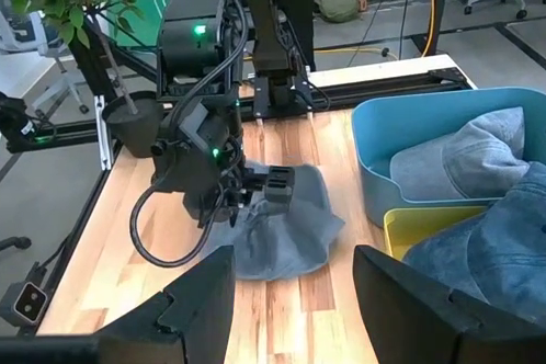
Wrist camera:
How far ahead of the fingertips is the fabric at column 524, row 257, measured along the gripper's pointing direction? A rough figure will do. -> 21 cm.
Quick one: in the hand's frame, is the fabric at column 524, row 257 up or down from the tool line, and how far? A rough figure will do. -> Down 12 cm.
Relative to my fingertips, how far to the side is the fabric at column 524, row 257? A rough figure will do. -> Right 25 cm.
